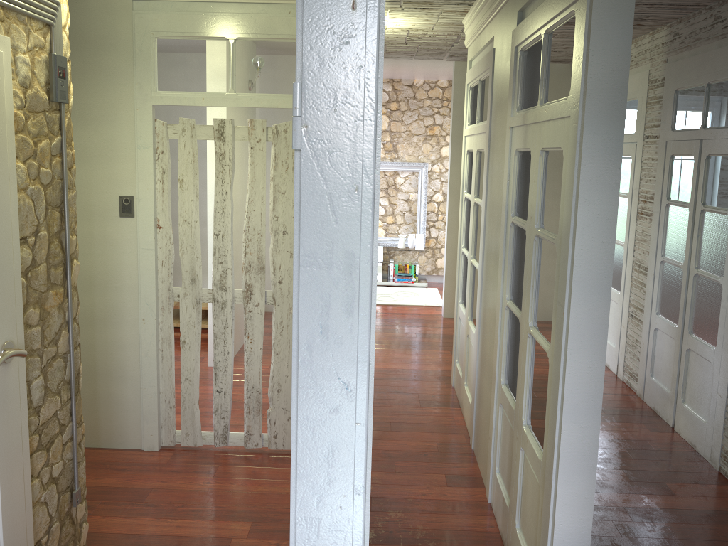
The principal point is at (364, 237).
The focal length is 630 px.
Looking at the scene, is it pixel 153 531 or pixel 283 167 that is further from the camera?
pixel 283 167

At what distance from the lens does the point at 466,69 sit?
714 cm

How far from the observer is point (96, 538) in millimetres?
3126

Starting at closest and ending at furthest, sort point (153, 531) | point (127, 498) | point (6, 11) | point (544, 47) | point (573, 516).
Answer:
point (6, 11) < point (573, 516) < point (544, 47) < point (153, 531) < point (127, 498)

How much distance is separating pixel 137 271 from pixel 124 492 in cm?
127

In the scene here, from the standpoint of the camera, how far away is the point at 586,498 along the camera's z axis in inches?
90.1

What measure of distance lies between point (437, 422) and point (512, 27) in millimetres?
2769

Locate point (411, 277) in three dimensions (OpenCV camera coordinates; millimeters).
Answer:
(681, 573, 9065)

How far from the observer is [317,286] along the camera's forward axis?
98 centimetres

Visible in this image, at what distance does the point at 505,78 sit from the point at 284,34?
1292 mm

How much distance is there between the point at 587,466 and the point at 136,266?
2.82 m

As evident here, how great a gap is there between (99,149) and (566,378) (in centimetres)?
298

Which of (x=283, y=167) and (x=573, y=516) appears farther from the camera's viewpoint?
(x=283, y=167)

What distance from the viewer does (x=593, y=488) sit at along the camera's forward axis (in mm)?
2281

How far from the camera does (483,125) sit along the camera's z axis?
13.4 ft

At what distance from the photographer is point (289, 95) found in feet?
12.2

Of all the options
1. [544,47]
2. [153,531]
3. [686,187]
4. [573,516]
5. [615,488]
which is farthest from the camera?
[686,187]

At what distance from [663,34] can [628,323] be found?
2.40 metres

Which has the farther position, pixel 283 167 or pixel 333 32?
pixel 283 167

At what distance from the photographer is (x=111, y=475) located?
3.72 meters

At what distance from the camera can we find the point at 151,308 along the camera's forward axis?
3.91 metres

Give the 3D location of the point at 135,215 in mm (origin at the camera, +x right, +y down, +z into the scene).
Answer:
(-1398, -135, 3850)

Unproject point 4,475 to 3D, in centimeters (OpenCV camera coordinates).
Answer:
(-123, 81, 215)
